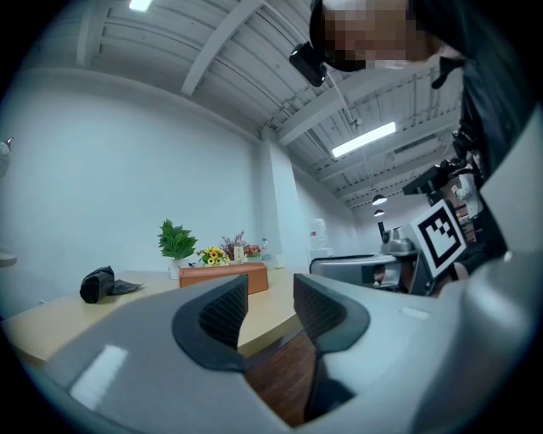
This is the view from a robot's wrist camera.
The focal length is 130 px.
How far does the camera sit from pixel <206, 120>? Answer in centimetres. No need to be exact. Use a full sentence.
Pixel <206, 120> sits 140 centimetres from the camera.
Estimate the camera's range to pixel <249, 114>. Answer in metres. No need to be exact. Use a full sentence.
The camera is separated from pixel <249, 114> by 1.88 metres.
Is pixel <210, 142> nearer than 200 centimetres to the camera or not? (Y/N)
Y
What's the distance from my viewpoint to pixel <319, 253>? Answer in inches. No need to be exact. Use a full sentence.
Measured from the camera, pixel <319, 253> is 71 inches away.
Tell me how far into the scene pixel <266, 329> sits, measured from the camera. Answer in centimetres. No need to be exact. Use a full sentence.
Measured from the camera, pixel <266, 329> is 14 centimetres away.
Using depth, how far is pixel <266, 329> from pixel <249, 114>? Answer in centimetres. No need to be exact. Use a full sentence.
The direct distance between pixel <266, 329> and pixel <249, 114> works out to 264 centimetres.
